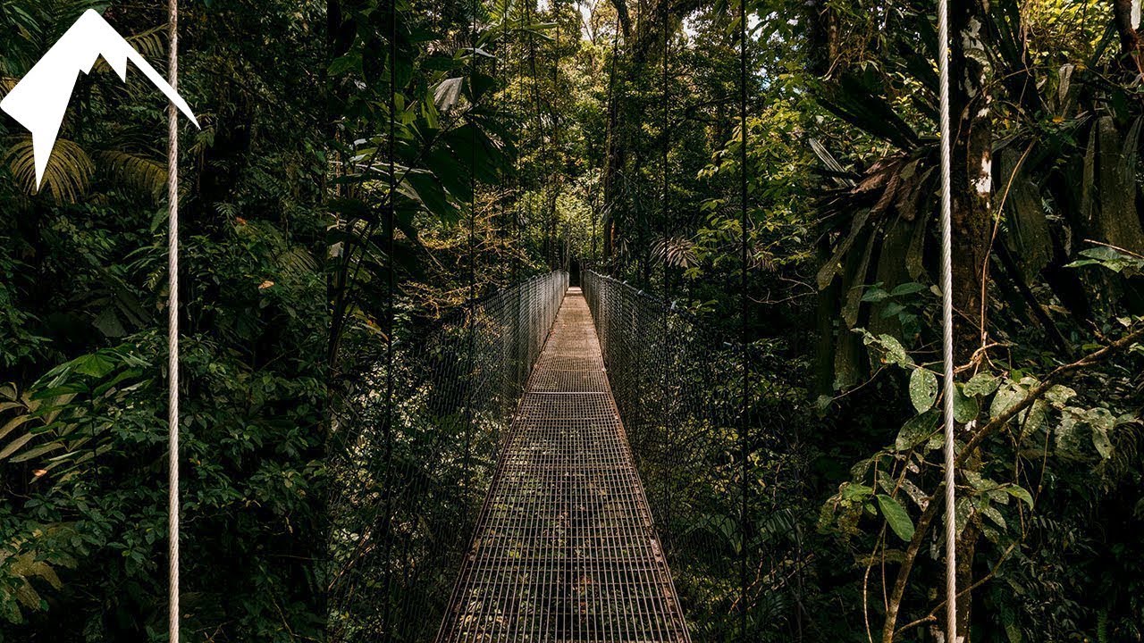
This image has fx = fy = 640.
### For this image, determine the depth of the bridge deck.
Somewhere near 2.53 meters.

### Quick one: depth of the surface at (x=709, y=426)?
It's 2.07 meters away.

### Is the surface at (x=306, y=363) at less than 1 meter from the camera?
No

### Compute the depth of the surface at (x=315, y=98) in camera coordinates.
Looks like 1.68 meters.

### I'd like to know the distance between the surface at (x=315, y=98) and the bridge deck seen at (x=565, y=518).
Close to 1.74 meters.

